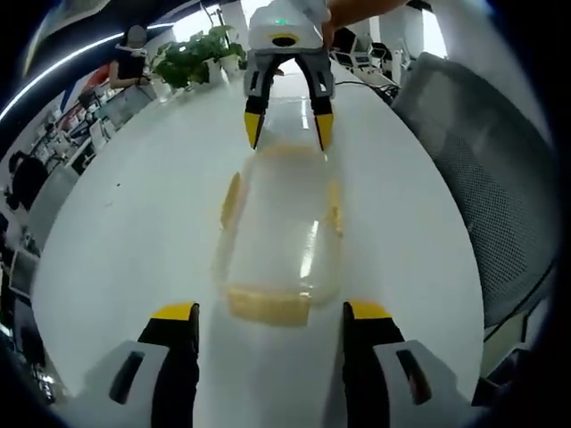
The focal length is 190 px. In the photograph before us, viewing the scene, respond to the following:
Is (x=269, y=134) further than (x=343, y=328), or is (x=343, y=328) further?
(x=269, y=134)

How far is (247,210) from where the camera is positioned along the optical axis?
0.659ft

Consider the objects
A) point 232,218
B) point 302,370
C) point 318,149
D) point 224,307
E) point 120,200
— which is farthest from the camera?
point 120,200

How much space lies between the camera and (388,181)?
196 mm

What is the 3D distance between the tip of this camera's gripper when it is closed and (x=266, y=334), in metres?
0.04

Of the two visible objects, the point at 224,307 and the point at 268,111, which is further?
the point at 268,111

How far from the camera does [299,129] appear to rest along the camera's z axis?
281 millimetres

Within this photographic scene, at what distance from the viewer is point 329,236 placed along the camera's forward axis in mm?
170

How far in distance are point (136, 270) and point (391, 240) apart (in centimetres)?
28.8

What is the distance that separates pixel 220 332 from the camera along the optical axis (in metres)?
0.13

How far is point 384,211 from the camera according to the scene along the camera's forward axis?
17.5 cm

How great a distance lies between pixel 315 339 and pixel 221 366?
0.08 meters

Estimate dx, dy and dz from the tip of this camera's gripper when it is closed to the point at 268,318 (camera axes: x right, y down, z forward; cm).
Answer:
(-0.8, 3.2, 1.2)

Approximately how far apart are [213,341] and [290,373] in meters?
0.07

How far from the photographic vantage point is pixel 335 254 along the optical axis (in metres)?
0.16

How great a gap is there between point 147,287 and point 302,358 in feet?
0.58

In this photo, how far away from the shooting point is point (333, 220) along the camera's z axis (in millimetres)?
178

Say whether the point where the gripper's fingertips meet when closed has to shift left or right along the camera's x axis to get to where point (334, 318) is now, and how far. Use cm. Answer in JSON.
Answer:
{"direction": "right", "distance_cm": 4.4}

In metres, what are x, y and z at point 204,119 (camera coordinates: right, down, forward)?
(-0.182, -0.233, 0.384)

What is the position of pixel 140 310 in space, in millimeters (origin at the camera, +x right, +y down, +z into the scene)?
(-158, 106, 149)

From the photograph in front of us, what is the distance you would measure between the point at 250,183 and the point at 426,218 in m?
0.21

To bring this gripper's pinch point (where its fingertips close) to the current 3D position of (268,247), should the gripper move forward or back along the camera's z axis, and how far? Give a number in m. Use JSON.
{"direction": "forward", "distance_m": 0.049}

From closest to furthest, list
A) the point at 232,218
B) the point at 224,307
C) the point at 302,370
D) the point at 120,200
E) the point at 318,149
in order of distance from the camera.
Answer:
the point at 302,370
the point at 224,307
the point at 232,218
the point at 318,149
the point at 120,200

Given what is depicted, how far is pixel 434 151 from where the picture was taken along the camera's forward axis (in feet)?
0.76

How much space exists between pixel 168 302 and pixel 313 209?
179mm

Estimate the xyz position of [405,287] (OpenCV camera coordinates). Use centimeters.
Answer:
(10.8, 6.2, 12.9)
